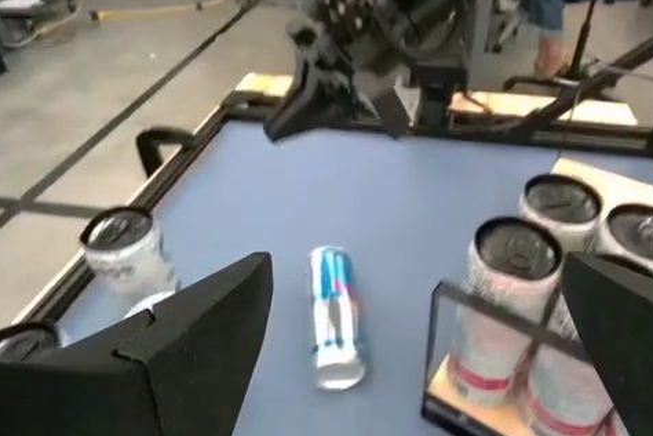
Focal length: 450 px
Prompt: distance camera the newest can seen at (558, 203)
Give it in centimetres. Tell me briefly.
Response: The distance between the lens and the newest can seen at (558, 203) is 30.7 centimetres.

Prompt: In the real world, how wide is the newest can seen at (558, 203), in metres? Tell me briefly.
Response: To grasp the newest can seen at (558, 203), the gripper must open about 0.052 metres.

